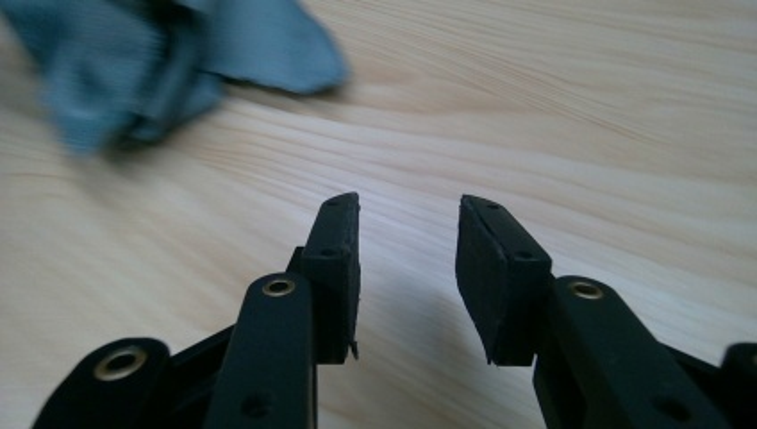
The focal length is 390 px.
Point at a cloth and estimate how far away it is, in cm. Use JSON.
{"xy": [161, 61], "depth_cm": 16.1}
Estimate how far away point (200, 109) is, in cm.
17.4
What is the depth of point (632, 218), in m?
0.133
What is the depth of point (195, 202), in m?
0.149
